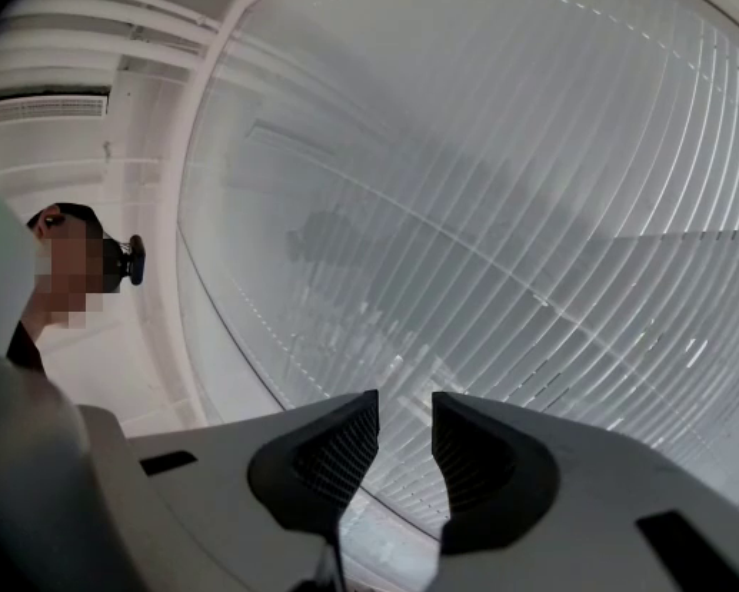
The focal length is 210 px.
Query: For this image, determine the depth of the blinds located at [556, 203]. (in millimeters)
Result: Roughly 134 millimeters
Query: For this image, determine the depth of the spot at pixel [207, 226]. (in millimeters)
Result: Roughly 549 millimeters
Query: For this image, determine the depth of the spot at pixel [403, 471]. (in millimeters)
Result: Roughly 305 millimeters
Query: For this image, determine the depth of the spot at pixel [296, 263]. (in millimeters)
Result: Roughly 334 millimeters
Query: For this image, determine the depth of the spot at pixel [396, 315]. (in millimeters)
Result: Roughly 251 millimeters
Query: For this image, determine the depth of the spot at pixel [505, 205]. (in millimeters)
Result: Roughly 160 millimeters
